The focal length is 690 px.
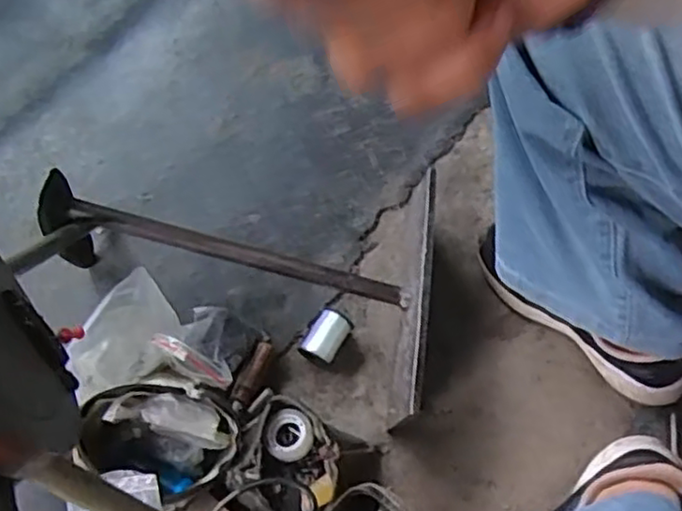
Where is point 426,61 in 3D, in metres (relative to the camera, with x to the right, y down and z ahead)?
(0.022, -0.050, 0.177)

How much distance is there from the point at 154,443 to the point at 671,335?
45.6 centimetres

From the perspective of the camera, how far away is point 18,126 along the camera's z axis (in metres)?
0.757

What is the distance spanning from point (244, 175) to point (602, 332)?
1.344ft

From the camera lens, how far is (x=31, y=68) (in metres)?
0.785

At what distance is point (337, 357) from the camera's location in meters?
0.699

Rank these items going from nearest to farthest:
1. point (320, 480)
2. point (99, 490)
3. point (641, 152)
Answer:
1. point (99, 490)
2. point (641, 152)
3. point (320, 480)

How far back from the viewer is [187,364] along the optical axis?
0.610m

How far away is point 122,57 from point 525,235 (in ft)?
1.689

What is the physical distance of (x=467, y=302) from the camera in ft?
2.389

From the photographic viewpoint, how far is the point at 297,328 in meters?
0.712

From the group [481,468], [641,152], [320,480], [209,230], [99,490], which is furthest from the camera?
[209,230]

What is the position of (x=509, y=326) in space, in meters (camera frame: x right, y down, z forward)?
(0.177, 0.075, 0.723)

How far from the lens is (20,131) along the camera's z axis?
75.4 centimetres

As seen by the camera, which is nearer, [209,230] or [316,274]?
[316,274]

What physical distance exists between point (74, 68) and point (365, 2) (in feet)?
2.373

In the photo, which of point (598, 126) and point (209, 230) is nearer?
point (598, 126)

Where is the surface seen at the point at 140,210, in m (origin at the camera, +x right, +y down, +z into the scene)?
(-0.217, -0.049, 0.743)

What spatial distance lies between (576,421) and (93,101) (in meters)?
0.627

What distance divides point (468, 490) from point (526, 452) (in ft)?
0.242

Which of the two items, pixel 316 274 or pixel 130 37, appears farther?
pixel 130 37

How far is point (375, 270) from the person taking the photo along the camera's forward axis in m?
0.744

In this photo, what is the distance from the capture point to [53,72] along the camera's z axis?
31.02 inches
